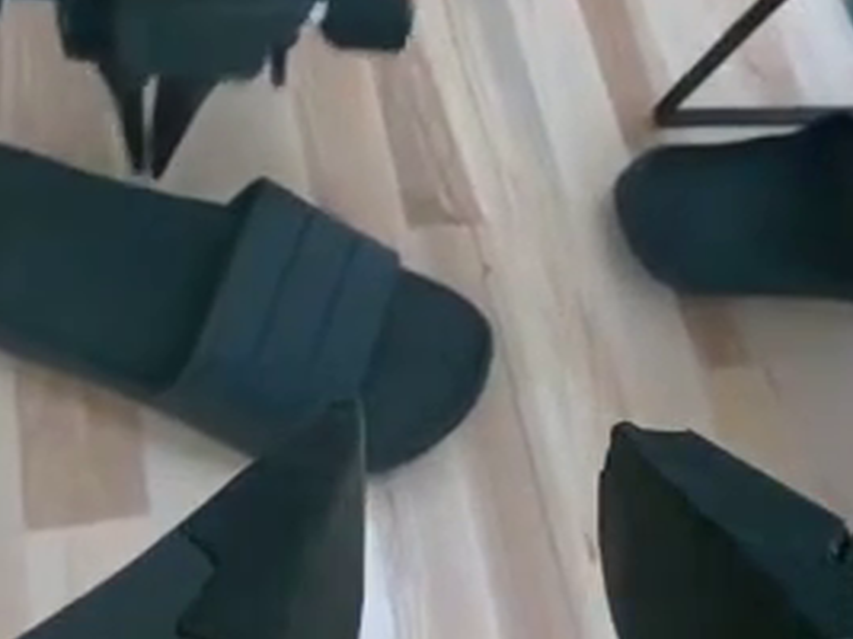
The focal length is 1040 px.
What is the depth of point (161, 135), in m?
0.420
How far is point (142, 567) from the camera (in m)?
0.069
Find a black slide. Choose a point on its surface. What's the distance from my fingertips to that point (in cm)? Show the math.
Where the fingertips would meet: pixel (482, 436), depth ≈ 10.9 cm
Black slide: pixel (234, 311), depth ≈ 40.2 cm
Forward = object depth - fingertip depth = 40.2 - 10.9 = 29.3 cm
Right of the fingertips ≈ -6.7 cm
Down from the fingertips ≈ 0.2 cm
Distance = √(forward² + right² + down²) = √(29.3² + (-6.7)² + 0.2²) = 30.1 cm
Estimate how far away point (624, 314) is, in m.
0.505
